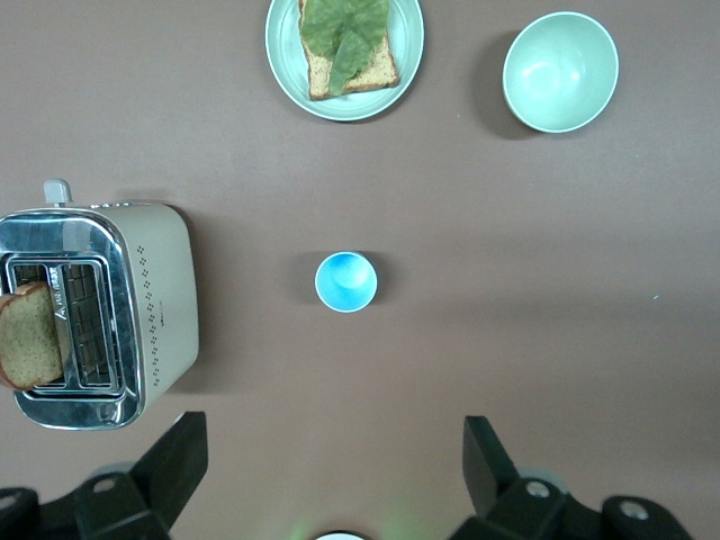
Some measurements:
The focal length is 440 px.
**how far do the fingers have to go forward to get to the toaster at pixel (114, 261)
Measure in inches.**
Approx. 11.5 in.

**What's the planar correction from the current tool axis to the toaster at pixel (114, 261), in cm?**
Left 25.0 cm, up 5.1 cm.

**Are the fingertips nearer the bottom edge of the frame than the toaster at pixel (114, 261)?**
Yes.

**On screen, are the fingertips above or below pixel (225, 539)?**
Above.

